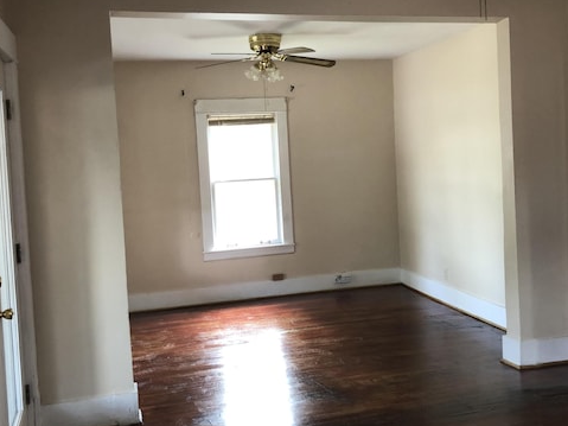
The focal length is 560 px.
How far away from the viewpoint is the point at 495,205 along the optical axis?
4.73 metres

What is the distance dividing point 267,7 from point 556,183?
221 cm

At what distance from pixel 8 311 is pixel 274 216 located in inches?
158

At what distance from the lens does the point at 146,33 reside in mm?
4418

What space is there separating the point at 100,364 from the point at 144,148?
301cm

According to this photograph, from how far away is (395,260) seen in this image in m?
6.50

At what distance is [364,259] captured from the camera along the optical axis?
641cm

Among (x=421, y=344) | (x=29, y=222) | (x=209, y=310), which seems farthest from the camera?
(x=209, y=310)

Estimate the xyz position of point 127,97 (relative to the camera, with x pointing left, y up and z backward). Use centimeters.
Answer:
(159, 117, -564)

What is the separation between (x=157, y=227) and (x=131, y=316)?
928 millimetres

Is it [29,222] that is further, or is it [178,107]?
[178,107]

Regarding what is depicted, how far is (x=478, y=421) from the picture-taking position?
307cm

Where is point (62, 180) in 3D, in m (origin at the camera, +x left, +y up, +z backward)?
(1.20, 0.17, -3.02)

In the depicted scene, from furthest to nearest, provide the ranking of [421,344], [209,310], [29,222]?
[209,310]
[421,344]
[29,222]

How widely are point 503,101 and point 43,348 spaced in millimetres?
3198

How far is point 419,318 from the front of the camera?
5.10m

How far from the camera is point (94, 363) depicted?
312 centimetres

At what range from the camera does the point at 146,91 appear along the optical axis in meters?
5.68

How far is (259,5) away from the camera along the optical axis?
3.19 meters

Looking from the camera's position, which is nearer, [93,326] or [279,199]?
[93,326]

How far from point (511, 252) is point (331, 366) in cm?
146

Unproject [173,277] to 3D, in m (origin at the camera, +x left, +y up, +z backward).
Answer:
(1.16, -0.67, -5.89)

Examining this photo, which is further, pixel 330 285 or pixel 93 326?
pixel 330 285
